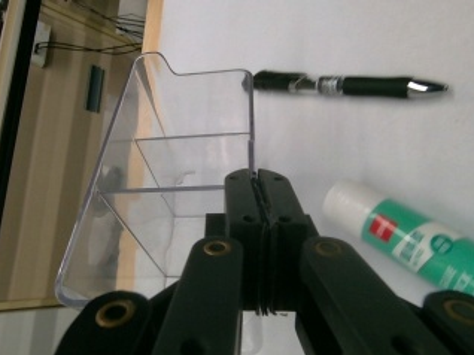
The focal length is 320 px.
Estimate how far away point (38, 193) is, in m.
1.261
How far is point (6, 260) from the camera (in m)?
1.156
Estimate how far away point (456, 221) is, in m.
0.148
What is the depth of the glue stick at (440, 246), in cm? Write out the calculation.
Actual size ~ 2.3 cm
Edges: (425, 277), (450, 228)
Size in pixels = sqrt((450 - 425)**2 + (277 - 228)**2) = 55 px
Depth = focal length * actual size / size in pixels = 320 * 2.3 / 55 = 13.4 cm
